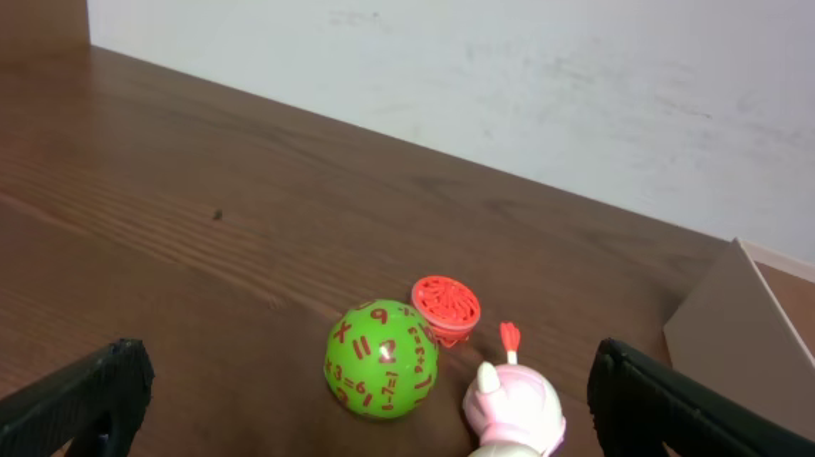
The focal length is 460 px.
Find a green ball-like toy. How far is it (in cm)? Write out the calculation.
Position in the image: (382, 350)
Edges: (381, 301), (381, 417)
Size in the image = 417 - 301 = 116 px
Physical size ≈ 6.1 cm
Distance = focal length · physical size / size in the image = 460 · 6.1 / 116 = 24.2 cm
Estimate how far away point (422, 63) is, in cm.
57.4
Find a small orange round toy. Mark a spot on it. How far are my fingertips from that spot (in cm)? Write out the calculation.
Where the fingertips would meet: pixel (357, 364), depth ≈ 9.5 cm
Small orange round toy: pixel (446, 301), depth ≈ 33.9 cm
Forward = object depth - fingertip depth = 33.9 - 9.5 = 24.4 cm
Right of the fingertips ≈ 6.3 cm
Down from the fingertips ≈ 3.9 cm
Total distance = √(forward² + right² + down²) = √(24.4² + 6.3² + 3.9²) = 25.5 cm
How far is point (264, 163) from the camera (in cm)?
49.8
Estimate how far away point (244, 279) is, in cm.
34.5
